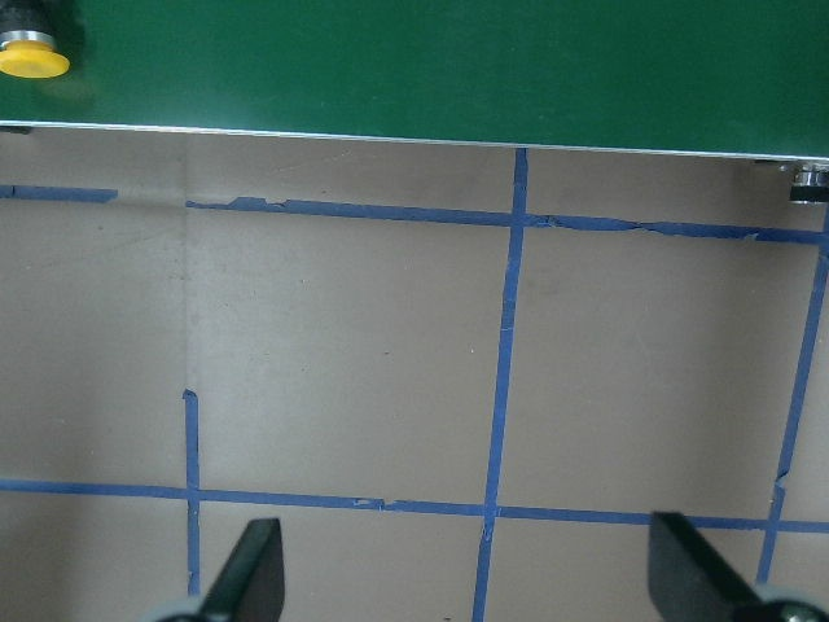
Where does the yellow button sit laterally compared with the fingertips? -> left: 23.8 cm
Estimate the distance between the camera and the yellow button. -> 34.3 cm
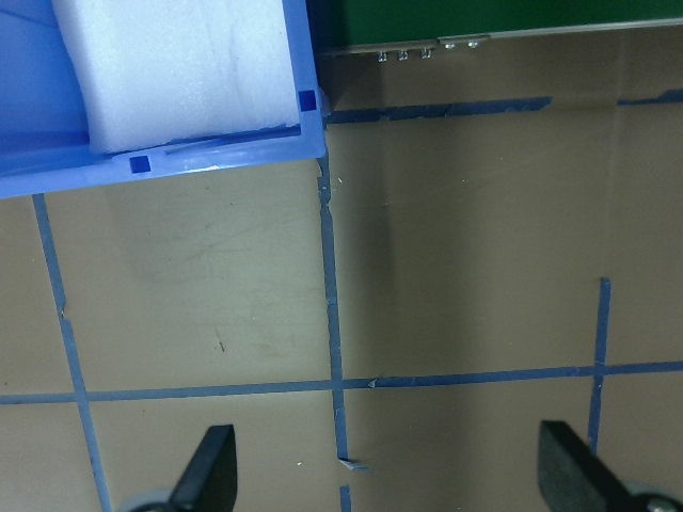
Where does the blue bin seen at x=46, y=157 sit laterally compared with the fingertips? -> left: 21.1 cm
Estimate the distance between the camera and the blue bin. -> 32.7 cm
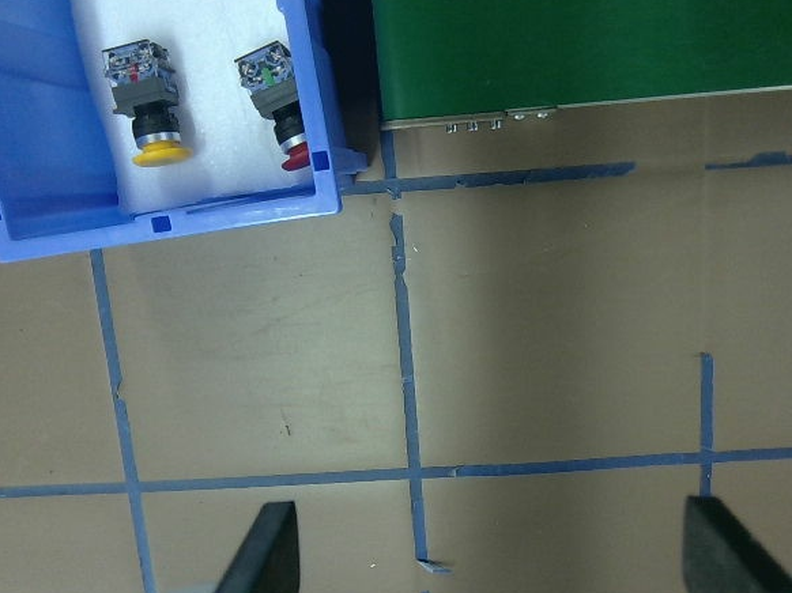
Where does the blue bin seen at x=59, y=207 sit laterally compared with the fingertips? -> left: 25.5 cm
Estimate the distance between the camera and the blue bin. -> 40.2 cm
